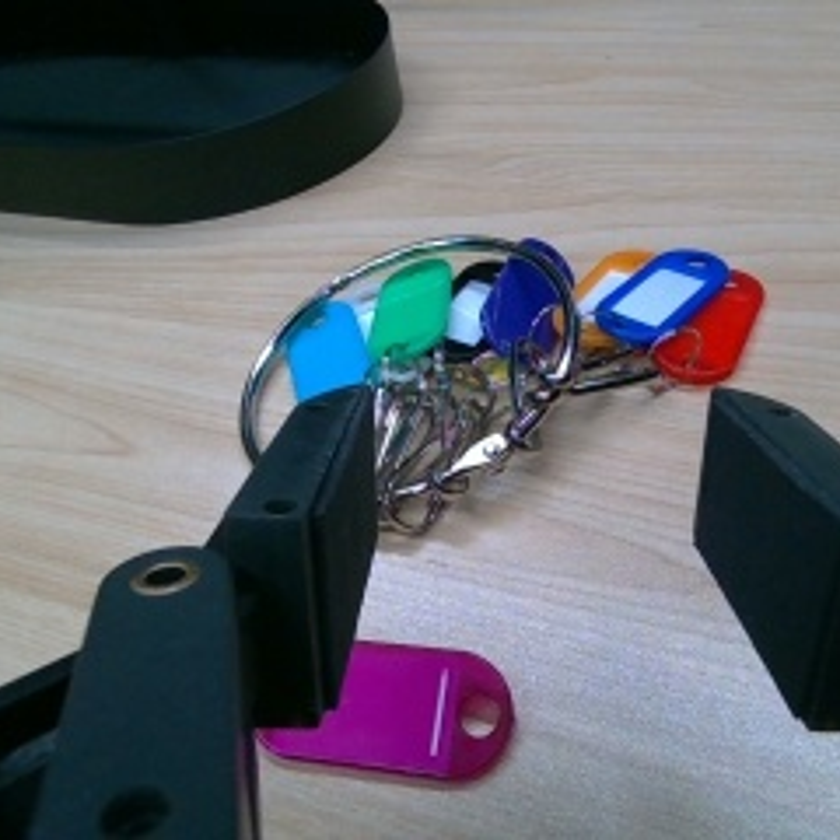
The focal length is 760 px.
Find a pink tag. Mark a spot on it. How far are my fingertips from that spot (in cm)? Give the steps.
Where the fingertips would meet: at (538, 464), depth ≈ 11.2 cm
Pink tag: at (421, 722), depth ≈ 13.0 cm
Forward = object depth - fingertip depth = 13.0 - 11.2 = 1.8 cm
Right of the fingertips ≈ -1.8 cm
Down from the fingertips ≈ 4.5 cm
Total distance = √(forward² + right² + down²) = √(1.8² + (-1.8)² + 4.5²) = 5.2 cm
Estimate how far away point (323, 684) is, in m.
0.076
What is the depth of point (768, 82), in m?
0.299
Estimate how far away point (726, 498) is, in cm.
9.5
